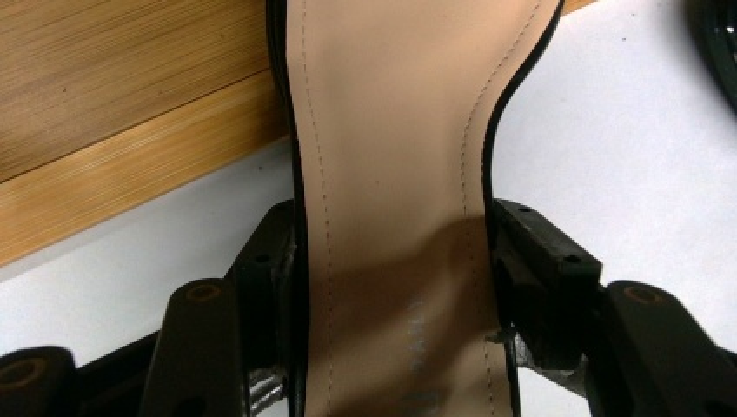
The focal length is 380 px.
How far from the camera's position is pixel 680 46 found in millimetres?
147

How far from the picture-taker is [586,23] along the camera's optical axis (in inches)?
5.45

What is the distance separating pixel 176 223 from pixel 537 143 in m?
0.130

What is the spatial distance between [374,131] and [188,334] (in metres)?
0.050

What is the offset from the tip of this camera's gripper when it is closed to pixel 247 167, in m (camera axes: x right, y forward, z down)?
(-0.049, 0.009, -0.021)

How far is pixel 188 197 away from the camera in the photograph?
0.396 ft

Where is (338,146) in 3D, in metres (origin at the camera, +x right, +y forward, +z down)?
(-0.006, 0.077, -0.013)

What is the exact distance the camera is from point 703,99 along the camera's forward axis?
15.2 cm

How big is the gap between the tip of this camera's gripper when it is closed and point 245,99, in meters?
0.062

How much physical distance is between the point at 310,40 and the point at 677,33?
15.3cm

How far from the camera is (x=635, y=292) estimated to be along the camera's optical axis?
0.217 feet

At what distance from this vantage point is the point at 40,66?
10.4 centimetres

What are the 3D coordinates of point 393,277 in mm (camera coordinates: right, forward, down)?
(5, 79, 14)

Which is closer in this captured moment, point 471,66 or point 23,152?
point 471,66

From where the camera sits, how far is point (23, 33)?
0.102m

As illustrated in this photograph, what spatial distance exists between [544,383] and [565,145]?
9.5cm

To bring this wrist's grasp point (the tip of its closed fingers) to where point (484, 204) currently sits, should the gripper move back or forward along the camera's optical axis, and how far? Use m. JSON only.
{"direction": "back", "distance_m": 0.031}

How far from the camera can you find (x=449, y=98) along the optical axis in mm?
79

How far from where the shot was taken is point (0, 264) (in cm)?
11.1

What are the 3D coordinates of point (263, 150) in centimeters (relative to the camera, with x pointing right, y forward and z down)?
(-3.4, 12.2, -1.9)

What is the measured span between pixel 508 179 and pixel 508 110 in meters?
0.025

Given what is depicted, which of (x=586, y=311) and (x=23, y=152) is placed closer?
(x=586, y=311)

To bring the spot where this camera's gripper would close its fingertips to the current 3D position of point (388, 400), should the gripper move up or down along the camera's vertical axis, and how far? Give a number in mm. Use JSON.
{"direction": "down", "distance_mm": 31}

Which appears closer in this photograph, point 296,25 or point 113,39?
point 296,25

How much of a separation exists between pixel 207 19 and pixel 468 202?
0.092m
